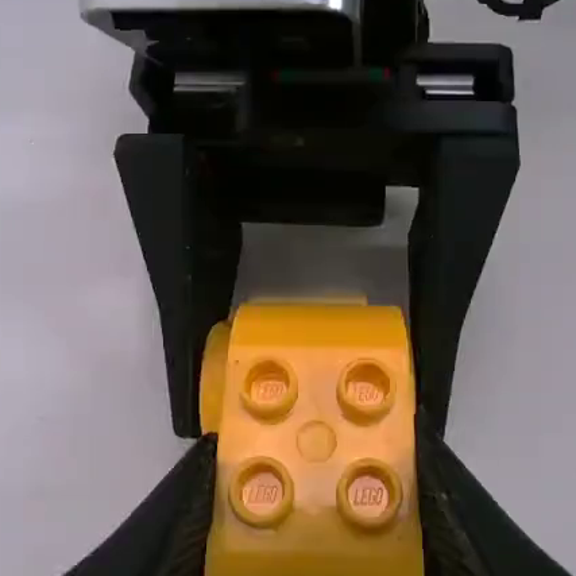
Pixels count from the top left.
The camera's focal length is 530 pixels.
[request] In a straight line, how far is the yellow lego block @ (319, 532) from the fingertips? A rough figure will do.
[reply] Roughly 2 centimeters
